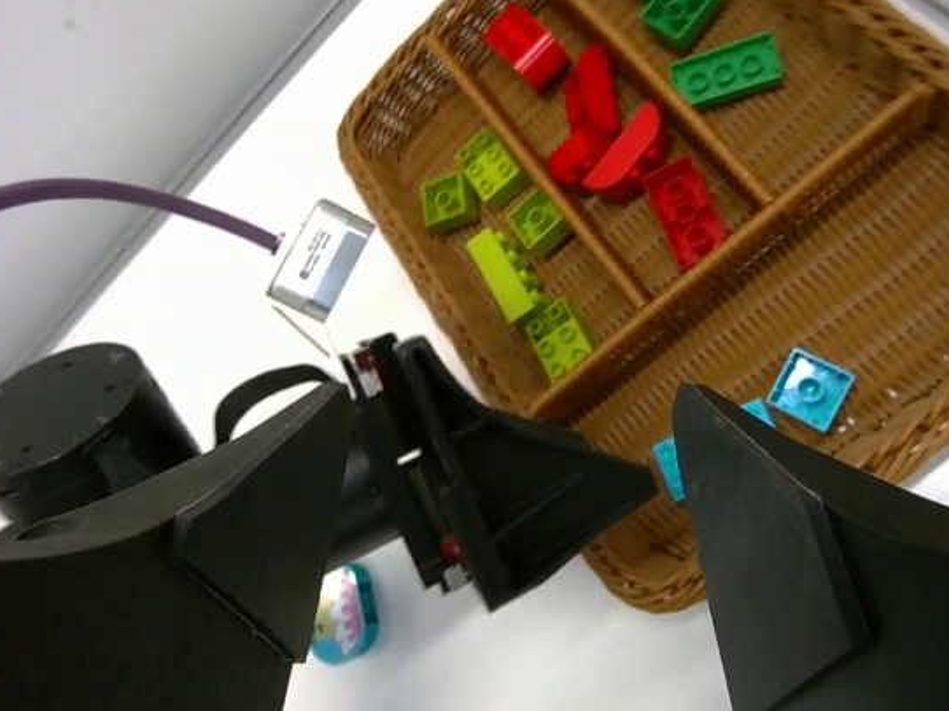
If you cut the picture in two and binned the half with the green brick at (729, 72), which half, left or right, did you bin? Answer: right
Between the claim that the green brick at (729, 72) is further left than the red lego at (515, 35) and the claim that the red lego at (515, 35) is further left than the green brick at (729, 72), which is correct, the second claim or the first claim? Answer: the second claim
